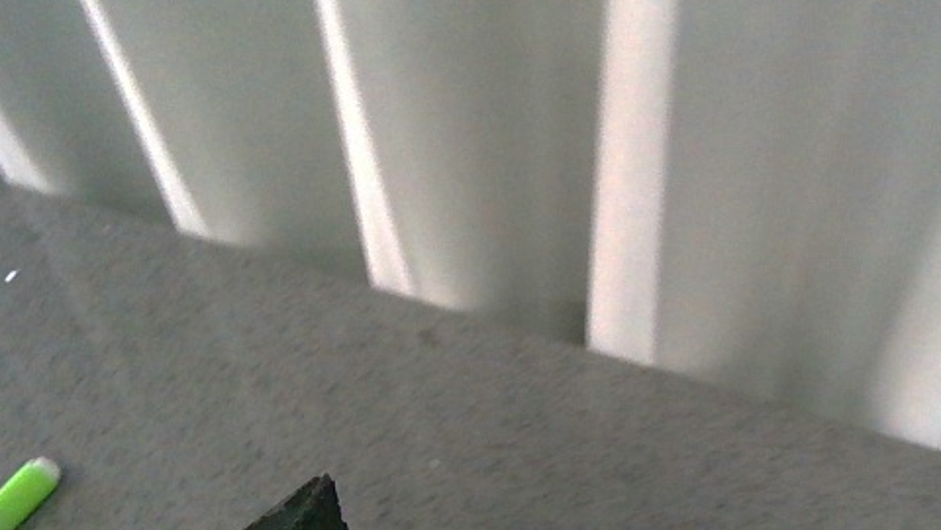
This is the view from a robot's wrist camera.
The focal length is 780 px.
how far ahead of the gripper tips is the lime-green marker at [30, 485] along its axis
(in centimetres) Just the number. 20.9
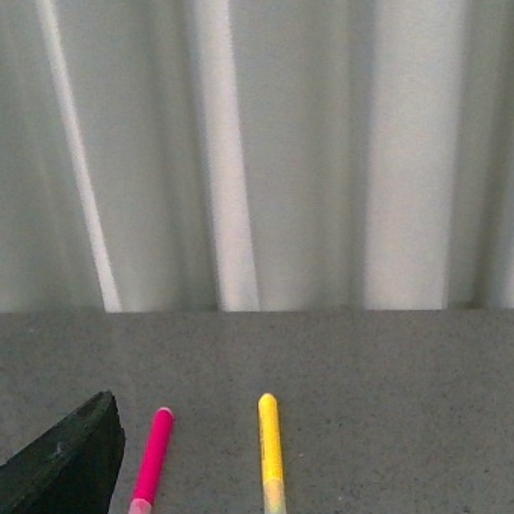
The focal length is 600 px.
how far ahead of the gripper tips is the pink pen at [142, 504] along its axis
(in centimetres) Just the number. 21.3
